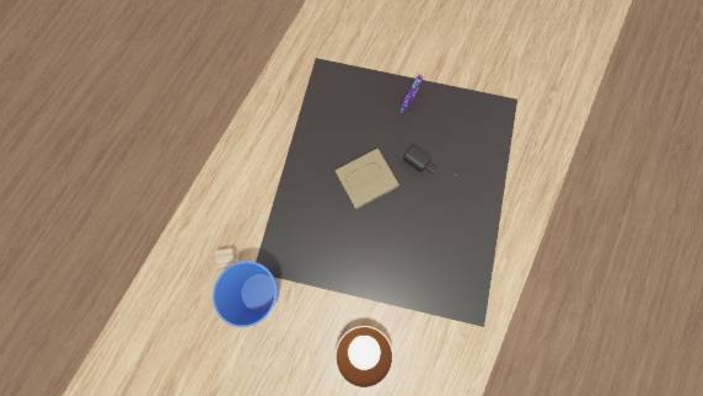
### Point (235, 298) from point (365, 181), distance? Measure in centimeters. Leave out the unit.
28

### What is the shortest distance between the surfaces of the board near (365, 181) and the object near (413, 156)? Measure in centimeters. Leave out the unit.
3

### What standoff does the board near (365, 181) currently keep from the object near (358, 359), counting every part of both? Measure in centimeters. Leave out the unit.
19

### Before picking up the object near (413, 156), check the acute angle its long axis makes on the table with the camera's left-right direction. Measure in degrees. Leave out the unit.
39

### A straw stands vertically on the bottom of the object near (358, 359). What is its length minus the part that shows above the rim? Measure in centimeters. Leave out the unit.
3

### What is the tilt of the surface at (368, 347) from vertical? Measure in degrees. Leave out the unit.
90

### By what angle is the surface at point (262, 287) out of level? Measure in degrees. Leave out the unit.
0

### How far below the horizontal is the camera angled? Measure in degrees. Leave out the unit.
77

